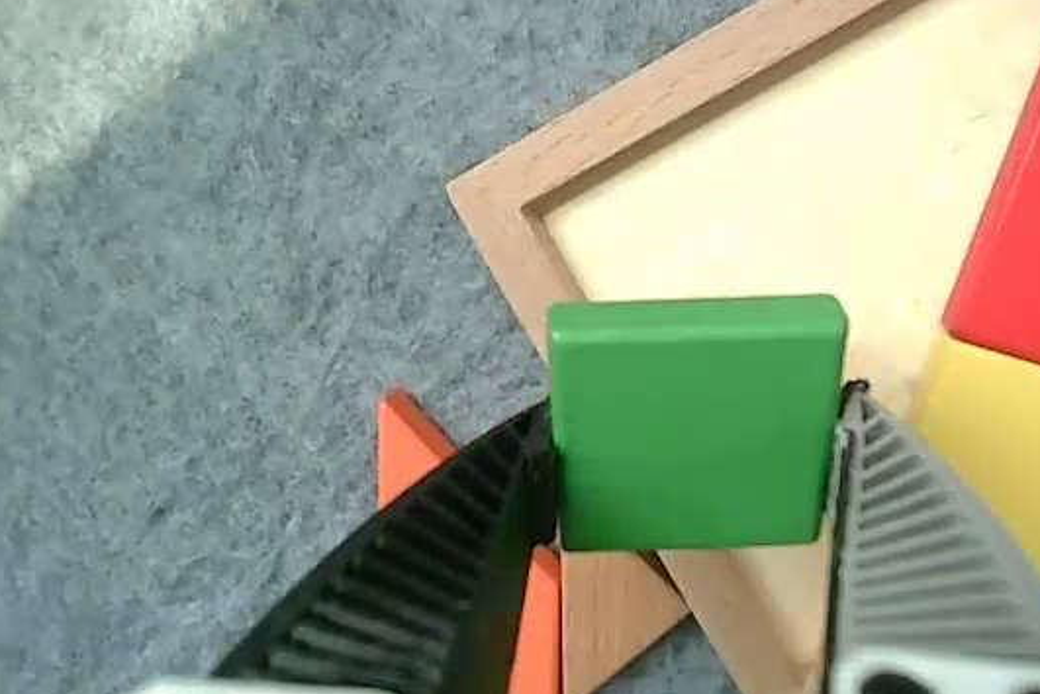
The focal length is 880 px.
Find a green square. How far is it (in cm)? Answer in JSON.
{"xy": [690, 406], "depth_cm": 11.7}
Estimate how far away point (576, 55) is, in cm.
15.3
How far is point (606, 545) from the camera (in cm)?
12.7
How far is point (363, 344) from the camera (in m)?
0.170
